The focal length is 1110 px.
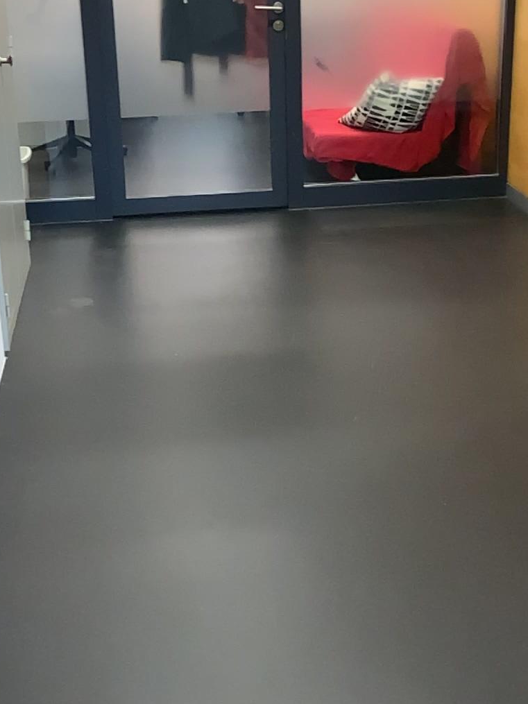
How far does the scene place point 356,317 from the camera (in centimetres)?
416

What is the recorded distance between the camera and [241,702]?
2.27 metres

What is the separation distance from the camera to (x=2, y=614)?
2.56m

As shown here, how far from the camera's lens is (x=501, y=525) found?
2831 millimetres

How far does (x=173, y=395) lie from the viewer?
11.8 feet

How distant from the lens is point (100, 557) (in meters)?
2.76

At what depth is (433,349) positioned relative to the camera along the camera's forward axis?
12.7 feet

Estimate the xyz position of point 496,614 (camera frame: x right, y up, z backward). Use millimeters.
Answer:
(510, -570, -2505)

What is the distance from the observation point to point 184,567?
272 centimetres

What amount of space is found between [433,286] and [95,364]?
1.43 metres

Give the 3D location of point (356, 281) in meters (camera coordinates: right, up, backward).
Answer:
(0.38, 0.29, -4.52)

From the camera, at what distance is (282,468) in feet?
10.3

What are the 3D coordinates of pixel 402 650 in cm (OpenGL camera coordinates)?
(29, -62, -240)
